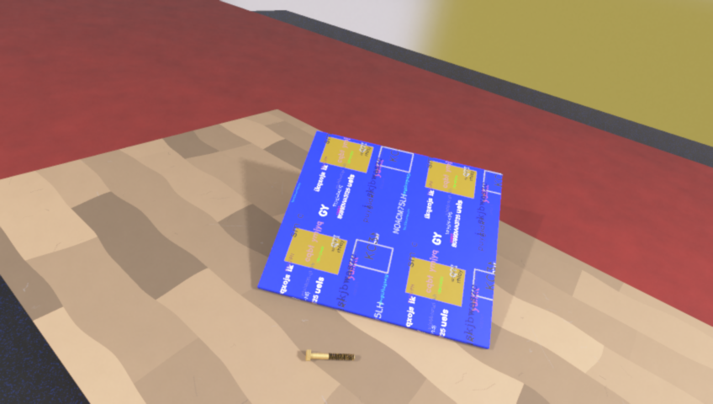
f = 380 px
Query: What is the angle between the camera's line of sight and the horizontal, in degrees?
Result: approx. 34 deg
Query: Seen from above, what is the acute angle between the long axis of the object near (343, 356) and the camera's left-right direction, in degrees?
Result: approx. 3 deg
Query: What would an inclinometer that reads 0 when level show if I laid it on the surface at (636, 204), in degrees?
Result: approx. 0 deg
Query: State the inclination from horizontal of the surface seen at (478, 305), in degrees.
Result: approx. 28 deg
